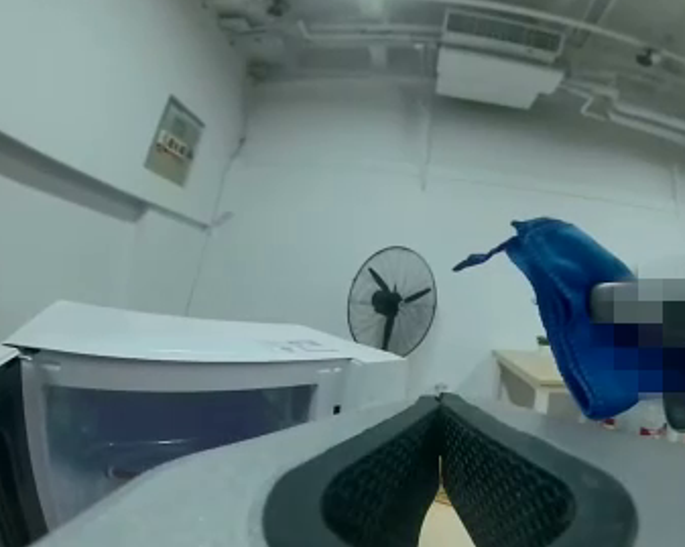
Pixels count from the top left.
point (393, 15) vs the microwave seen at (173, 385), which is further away point (393, 15)
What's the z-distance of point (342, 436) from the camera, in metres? about 0.09 metres
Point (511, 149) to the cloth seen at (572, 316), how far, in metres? about 2.71 metres
